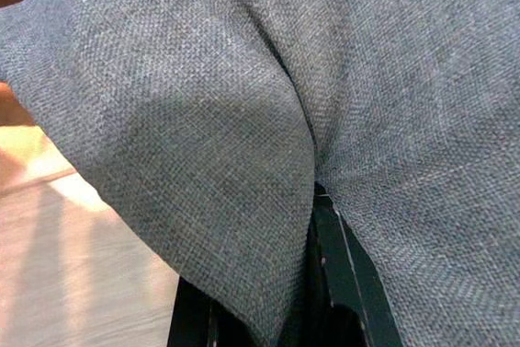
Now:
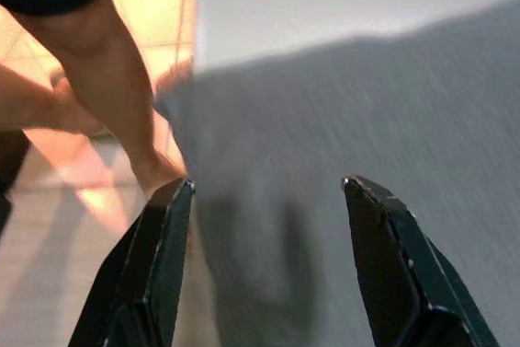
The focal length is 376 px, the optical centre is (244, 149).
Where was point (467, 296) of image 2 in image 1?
on the gripper
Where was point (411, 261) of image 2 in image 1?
on the gripper
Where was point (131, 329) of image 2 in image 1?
on the gripper
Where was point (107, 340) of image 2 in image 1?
on the gripper
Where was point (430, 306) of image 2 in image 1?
on the gripper
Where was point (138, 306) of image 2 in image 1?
on the gripper
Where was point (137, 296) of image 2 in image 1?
on the gripper
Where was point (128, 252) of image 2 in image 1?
on the gripper
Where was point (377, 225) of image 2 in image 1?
on the gripper
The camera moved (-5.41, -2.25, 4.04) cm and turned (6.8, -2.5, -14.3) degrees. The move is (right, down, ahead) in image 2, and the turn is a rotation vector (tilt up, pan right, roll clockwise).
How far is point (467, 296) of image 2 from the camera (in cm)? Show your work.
Match in image 1: it moves with the camera, so can't triangulate
Depth ≈ 6.7 cm
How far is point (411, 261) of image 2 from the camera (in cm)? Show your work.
Match in image 1: it moves with the camera, so can't triangulate
Depth ≈ 7.2 cm
